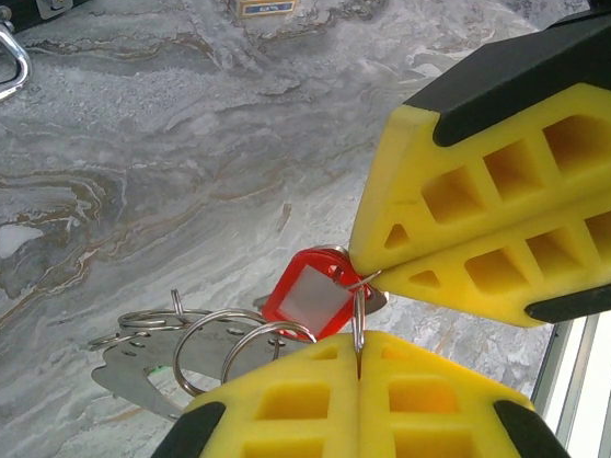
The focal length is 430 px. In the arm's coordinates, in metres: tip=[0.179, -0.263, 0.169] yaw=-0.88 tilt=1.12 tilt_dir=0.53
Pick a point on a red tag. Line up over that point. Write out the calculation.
Red tag: at (307, 297)
Spot straight below the gripper: (259, 447)
Gap right in the image ≈ -0.010 m (as if seen from straight overhead; perspective puts the point's pixel right of the landing spot)
Gap up in the image ≈ 0.016 m
Image right, in the arm's axes = (cos(yaw), sin(yaw)) = (cos(-0.88), sin(-0.88)) = (0.637, -0.771)
Image up, in the arm's axes = (-sin(yaw), cos(yaw)) = (0.771, 0.637)
Move = gap right · image right + gap up · image up = -0.010 · (0.637, -0.771) + 0.016 · (0.771, 0.637) = (0.006, 0.018) m
Target = tip + move = (0.179, -0.263) + (0.006, 0.018) = (0.185, -0.245) m
Distance to move = √(0.006² + 0.018²) = 0.019 m
Lined up already (within 0.02 m)? 0.019 < 0.02, so yes
